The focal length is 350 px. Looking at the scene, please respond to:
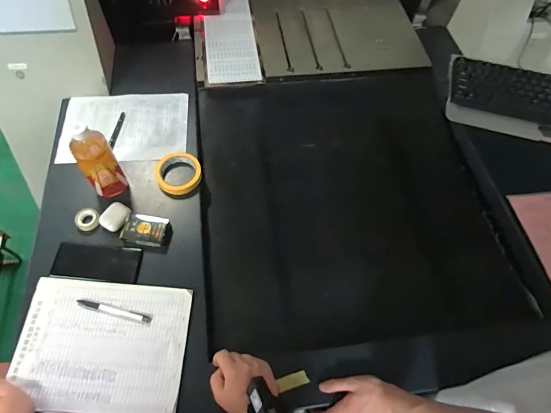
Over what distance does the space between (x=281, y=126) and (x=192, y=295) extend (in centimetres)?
51.1

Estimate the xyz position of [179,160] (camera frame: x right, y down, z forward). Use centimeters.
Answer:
(-21.9, -10.6, 78.1)

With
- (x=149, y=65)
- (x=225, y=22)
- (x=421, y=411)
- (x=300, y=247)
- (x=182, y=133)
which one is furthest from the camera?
(x=225, y=22)

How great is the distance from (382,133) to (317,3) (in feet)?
1.607

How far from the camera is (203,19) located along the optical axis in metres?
1.015

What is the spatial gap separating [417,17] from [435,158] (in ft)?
1.619

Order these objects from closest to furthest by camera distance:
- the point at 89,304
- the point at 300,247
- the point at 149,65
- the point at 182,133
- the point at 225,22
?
the point at 89,304
the point at 300,247
the point at 182,133
the point at 149,65
the point at 225,22

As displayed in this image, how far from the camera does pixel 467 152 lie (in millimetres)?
871

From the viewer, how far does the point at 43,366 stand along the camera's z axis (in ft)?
1.833

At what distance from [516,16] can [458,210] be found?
0.542m

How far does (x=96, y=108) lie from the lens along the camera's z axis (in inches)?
33.07

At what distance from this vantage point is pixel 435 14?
4.983 ft

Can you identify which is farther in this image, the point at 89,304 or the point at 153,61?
the point at 153,61

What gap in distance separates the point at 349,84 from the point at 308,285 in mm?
553

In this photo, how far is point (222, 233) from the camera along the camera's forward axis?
0.792m

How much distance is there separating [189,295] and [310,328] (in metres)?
0.234

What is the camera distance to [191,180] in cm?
75.9

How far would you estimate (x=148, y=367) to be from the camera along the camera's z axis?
1.885 ft

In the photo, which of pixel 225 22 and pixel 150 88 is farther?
pixel 225 22

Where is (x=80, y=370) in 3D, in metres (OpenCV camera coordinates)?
(-0.328, 0.275, 0.565)

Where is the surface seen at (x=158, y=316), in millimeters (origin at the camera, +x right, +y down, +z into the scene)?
(-211, 199, 616)

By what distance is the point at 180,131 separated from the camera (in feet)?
2.717

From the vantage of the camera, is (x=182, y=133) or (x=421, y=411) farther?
(x=182, y=133)
